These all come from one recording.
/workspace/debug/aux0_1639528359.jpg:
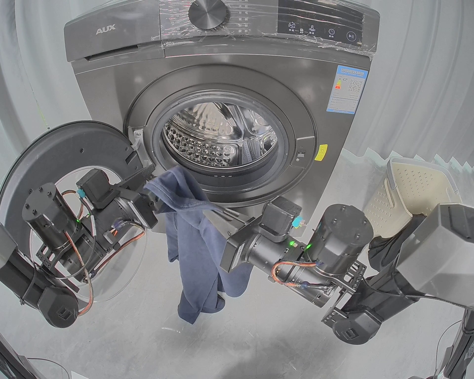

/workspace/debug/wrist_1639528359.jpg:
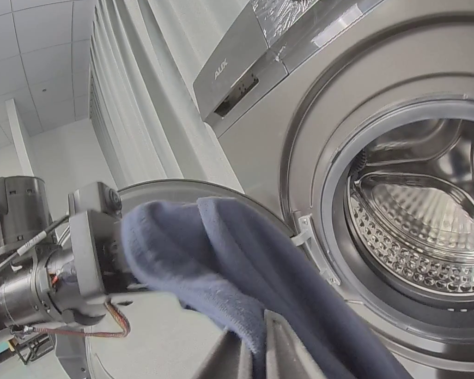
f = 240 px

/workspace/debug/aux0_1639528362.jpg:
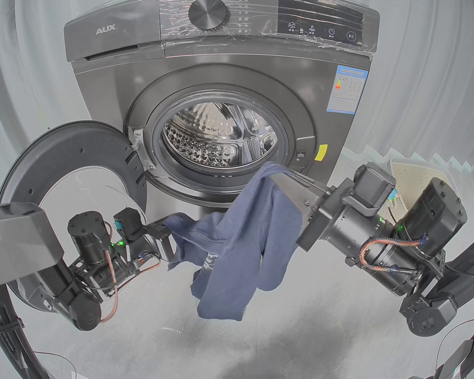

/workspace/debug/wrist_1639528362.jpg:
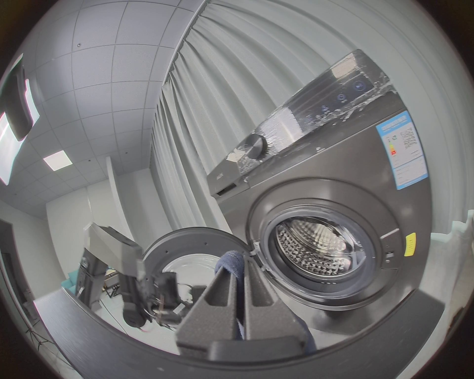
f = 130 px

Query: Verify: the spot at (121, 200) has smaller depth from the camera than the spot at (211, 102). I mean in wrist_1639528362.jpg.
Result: no
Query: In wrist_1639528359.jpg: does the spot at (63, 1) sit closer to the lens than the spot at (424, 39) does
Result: no
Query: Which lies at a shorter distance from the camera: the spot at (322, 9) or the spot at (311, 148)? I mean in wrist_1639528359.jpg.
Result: The spot at (322, 9) and the spot at (311, 148) differ in depth, and the closer of them is the spot at (322, 9).
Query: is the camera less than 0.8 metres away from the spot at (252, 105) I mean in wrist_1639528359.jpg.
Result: yes
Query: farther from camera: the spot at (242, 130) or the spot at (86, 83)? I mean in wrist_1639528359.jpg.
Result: Checking the spot at (242, 130) against the spot at (86, 83), the farther from the camera turns out to be the spot at (86, 83).
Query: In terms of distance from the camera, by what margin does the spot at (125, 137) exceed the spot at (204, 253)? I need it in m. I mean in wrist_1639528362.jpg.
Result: The front-to-back separation from the spot at (204, 253) back to the spot at (125, 137) is 1.838 metres.
